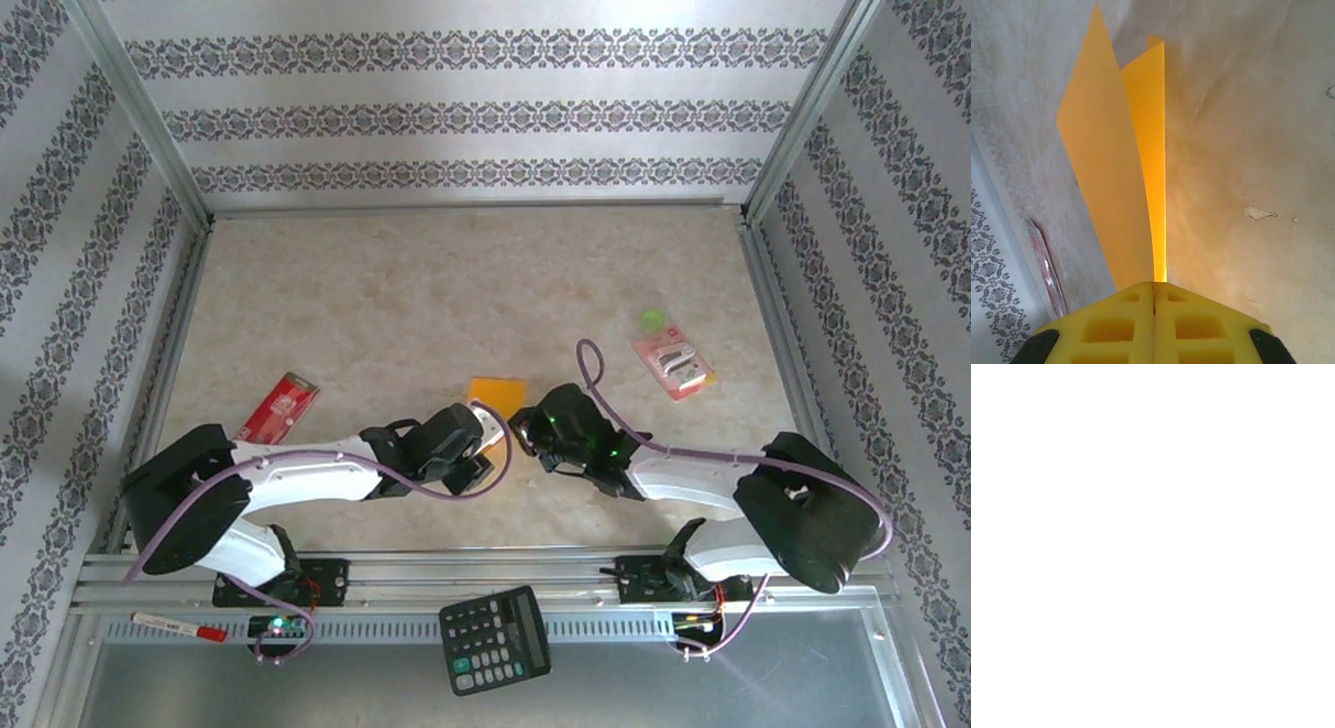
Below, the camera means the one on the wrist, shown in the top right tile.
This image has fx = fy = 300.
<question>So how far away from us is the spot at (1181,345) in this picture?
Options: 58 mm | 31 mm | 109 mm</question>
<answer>58 mm</answer>
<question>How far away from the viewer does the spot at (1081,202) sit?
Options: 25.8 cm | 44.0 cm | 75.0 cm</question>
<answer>25.8 cm</answer>
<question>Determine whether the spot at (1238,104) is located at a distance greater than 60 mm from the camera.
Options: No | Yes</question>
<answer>Yes</answer>
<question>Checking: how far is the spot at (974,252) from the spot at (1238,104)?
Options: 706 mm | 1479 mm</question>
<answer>706 mm</answer>
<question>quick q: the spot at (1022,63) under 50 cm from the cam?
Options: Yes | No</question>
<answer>Yes</answer>
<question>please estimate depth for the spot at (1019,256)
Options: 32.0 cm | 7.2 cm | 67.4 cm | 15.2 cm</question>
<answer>67.4 cm</answer>
